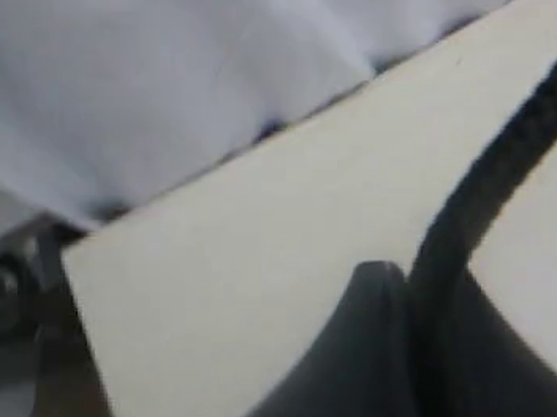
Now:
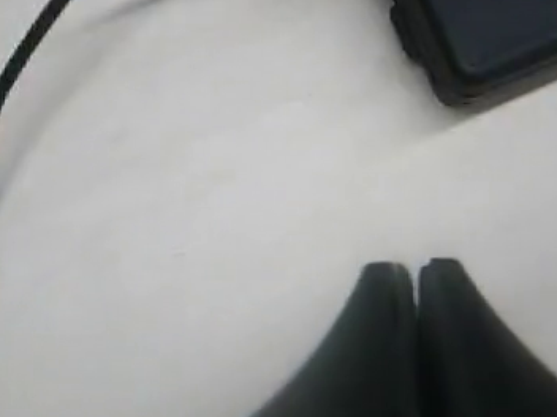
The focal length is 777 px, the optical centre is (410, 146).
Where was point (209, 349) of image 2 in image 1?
out of view
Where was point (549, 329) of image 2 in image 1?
out of view
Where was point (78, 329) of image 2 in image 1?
out of view
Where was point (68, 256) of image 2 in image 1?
out of view
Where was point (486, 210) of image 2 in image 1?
out of view
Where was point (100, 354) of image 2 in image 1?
out of view
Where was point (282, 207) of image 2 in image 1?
out of view
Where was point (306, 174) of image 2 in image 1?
out of view
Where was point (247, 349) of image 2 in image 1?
out of view
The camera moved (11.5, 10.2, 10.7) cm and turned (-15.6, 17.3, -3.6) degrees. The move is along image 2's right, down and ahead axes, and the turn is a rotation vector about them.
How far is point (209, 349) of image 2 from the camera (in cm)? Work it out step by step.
Same point in image 1: out of view, so can't triangulate
Estimated depth ≈ 37.6 cm
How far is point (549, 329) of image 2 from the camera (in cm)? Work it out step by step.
Same point in image 1: out of view, so can't triangulate
Estimated depth ≈ 39.5 cm
